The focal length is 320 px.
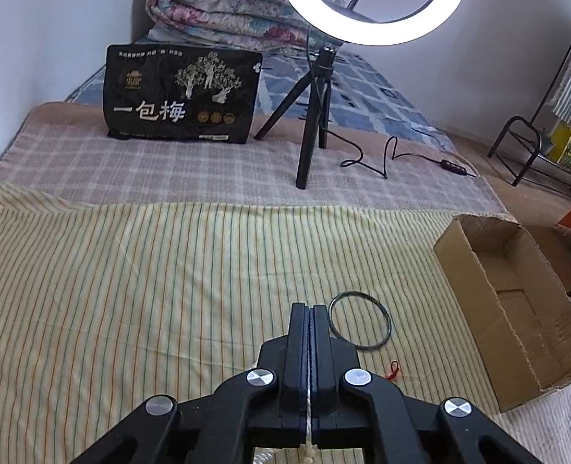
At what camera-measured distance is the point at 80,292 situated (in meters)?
0.250

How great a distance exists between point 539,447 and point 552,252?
1.397m

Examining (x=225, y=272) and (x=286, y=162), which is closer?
(x=225, y=272)

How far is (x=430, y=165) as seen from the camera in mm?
624

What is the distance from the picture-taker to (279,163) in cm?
48.1

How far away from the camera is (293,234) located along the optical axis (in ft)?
1.225

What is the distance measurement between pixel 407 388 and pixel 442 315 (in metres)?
0.111

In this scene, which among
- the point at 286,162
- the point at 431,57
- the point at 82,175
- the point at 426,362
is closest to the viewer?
the point at 426,362

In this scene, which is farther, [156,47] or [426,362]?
[156,47]

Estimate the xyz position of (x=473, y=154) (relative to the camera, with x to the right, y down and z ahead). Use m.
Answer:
(1.170, -0.489, 1.723)

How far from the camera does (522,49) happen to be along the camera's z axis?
1.416 metres

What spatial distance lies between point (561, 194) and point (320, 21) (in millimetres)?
2639

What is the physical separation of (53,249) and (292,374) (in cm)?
31.1

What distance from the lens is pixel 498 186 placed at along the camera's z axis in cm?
149.8

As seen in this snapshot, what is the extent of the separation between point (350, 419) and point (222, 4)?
3.796 ft

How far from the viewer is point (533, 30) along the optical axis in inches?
51.38

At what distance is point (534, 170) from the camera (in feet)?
6.277

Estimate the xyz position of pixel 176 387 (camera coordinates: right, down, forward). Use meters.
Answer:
(-0.088, 0.122, 0.223)

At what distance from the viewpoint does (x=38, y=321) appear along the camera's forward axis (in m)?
0.217

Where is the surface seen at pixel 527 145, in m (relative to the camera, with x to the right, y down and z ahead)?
(1.466, -0.532, 1.497)

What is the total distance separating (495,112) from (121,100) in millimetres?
2285

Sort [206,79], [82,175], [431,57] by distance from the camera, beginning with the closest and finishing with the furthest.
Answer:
1. [82,175]
2. [206,79]
3. [431,57]
